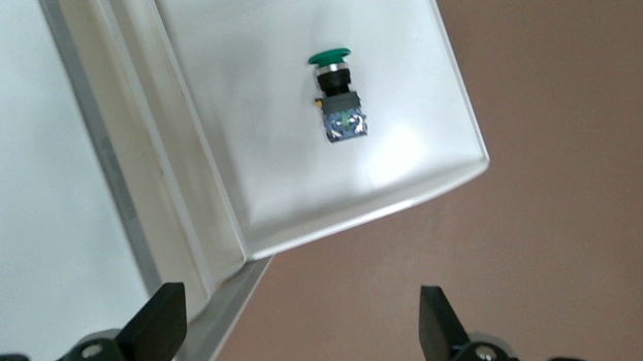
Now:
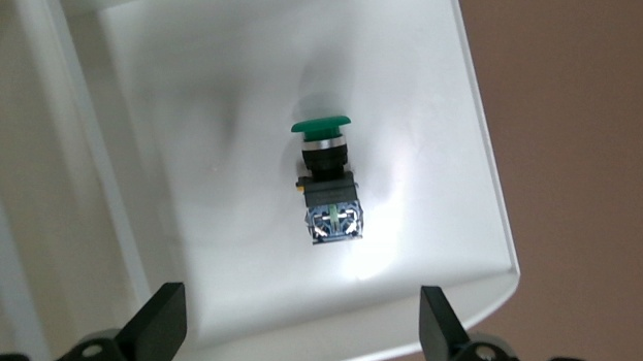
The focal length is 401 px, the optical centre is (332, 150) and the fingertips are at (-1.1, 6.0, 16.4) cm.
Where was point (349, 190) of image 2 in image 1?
[354, 100]
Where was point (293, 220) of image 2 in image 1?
[315, 132]
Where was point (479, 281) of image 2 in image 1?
[459, 167]
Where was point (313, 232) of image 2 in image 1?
[330, 135]
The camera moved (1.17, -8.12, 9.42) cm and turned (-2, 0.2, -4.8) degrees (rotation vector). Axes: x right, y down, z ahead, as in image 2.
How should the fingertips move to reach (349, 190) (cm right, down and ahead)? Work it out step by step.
Match in image 1: (354, 100)
Lens distortion: small
Corrected for the turn = (354, 100) rotated by (2, -0.2, 4.8) degrees = (357, 88)
Disparity in y = 88 - 190 = -102 px
Pixels from centre = 88 - 150 = -62 px
Depth = (focal length · move down - pixels from centre · move ahead) / disparity = (401 · (-8.12) - (-62) · 9.42) / (-102) = (-3256.12 - (-584.04)) / (-102) = -2672.08 / (-102) = 26.2 cm
Right of the camera = (x - centre x) · depth / focal length = (349 - 332) · 26.2 / 401 = 1.1 cm
Down from the camera = (y - centre y) · depth / focal length = (190 - 150) · 26.2 / 401 = 2.6 cm
From the fingertips = (right, down, depth) - fingertips = (1.1, 2.6, 26.2) - (-1.1, 6.0, 16.4) = (2.2, -3.4, 9.8) cm
Between the fingers? no
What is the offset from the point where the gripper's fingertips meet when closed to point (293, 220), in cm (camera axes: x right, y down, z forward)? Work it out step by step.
Match in image 1: (315, 132)
Lens distortion: small
Corrected for the turn = (315, 132) rotated by (2, -0.2, 4.8) degrees = (316, 117)
Disparity in y = 117 - 220 = -103 px
Pixels from centre = 117 - 150 = -33 px
Depth = (focal length · move down - pixels from centre · move ahead) / disparity = (401 · (-8.12) - (-33) · 9.42) / (-103) = (-3256.12 - (-310.86)) / (-103) = -2945.26 / (-103) = 28.6 cm
Right of the camera = (x - centre x) · depth / focal length = (293 - 332) · 28.6 / 401 = -2.8 cm
Down from the camera = (y - centre y) · depth / focal length = (220 - 150) · 28.6 / 401 = 5.0 cm
From the fingertips = (right, down, depth) - fingertips = (-2.8, 5.0, 28.6) - (-1.1, 6.0, 16.4) = (-1.7, -1.0, 12.2) cm
Between the fingers? no
